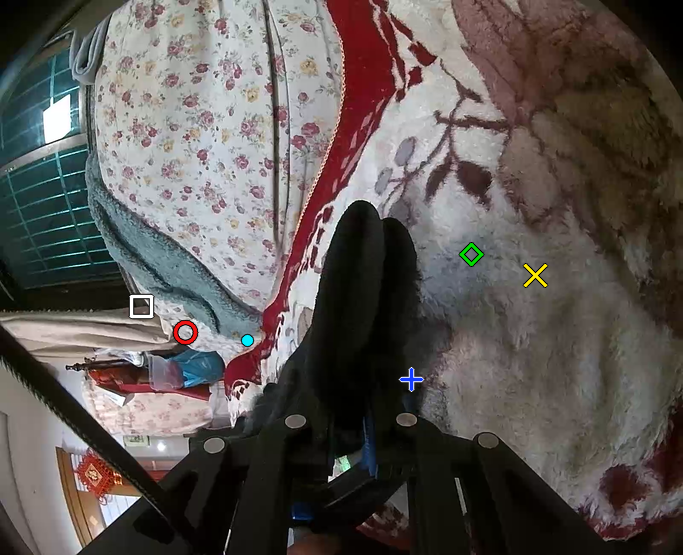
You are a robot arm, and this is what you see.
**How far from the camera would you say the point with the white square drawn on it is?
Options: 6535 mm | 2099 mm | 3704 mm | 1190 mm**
1190 mm

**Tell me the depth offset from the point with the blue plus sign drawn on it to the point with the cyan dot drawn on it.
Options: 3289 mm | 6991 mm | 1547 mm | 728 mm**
728 mm

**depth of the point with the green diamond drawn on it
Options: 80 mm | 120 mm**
120 mm

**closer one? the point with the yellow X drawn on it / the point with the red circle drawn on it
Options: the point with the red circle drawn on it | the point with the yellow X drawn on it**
the point with the yellow X drawn on it

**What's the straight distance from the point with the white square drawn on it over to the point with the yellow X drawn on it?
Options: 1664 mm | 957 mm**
1664 mm

